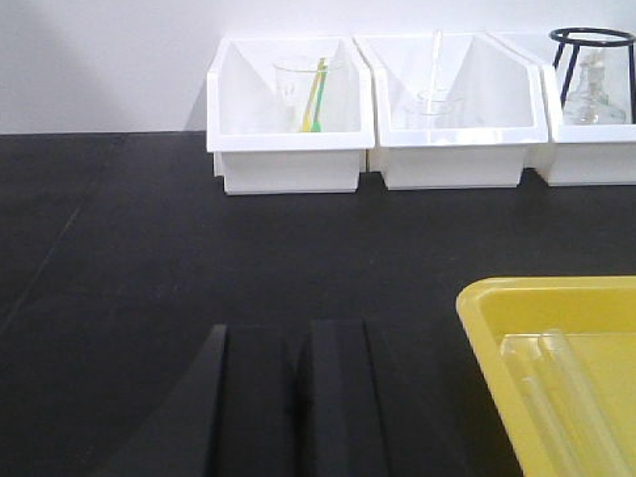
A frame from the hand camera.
**How far does the camera sit from the spot at pixel column 175, row 229?**
0.569 m

**How far is the spot at pixel column 628, row 47 from where the picture was taken?**
0.674 m

**How far is the spot at pixel column 64, row 127 from where the picture was taken?**
0.803 m

**If you stretched a string from the spot at pixel column 3, row 264 straight to the spot at pixel column 235, row 25, how long would it be?**
0.400 m

